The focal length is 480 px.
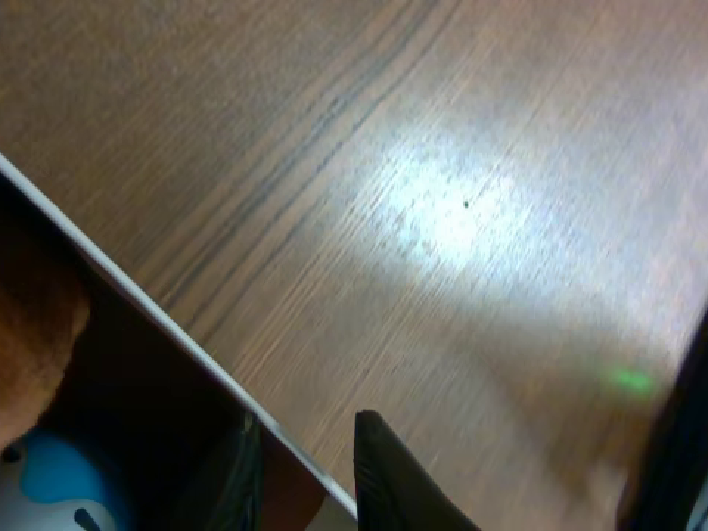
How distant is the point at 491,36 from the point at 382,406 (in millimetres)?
194

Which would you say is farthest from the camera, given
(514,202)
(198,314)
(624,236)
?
(624,236)

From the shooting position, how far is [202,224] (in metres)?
0.175

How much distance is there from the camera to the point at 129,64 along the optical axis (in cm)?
16.0

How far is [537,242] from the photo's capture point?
0.277m

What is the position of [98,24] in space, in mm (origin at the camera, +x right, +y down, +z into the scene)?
(-87, -82, 154)

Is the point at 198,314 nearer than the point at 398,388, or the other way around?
the point at 198,314

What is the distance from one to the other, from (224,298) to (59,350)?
83mm

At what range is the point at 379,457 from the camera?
7.3 centimetres

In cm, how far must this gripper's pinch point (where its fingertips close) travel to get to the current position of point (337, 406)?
11.9

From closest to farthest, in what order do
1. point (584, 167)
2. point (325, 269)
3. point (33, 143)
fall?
1. point (33, 143)
2. point (325, 269)
3. point (584, 167)

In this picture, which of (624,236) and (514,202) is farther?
(624,236)

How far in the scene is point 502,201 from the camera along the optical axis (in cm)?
26.1

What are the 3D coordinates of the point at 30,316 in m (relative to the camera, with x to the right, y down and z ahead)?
(-0.067, 0.011, 0.093)

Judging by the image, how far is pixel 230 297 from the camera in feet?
0.599

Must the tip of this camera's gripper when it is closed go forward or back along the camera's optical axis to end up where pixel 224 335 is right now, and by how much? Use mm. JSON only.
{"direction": "forward", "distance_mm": 87}

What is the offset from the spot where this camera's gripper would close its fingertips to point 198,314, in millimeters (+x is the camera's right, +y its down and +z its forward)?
(-49, -15, 81)

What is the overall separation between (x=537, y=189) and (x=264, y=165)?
0.533 feet

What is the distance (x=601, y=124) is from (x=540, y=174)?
0.065 m

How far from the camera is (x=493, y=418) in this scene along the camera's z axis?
0.264 m

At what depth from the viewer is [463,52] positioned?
0.796 ft

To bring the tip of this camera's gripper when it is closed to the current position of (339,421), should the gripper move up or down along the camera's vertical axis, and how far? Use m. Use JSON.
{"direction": "down", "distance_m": 0.035}

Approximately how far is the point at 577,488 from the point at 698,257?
19.8cm

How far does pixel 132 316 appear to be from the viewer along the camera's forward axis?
0.539 ft

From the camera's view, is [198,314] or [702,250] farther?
[702,250]

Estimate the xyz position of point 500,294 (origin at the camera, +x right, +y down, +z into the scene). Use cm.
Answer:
(7.7, 1.5, 26.3)

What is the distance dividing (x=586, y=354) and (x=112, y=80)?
0.295m
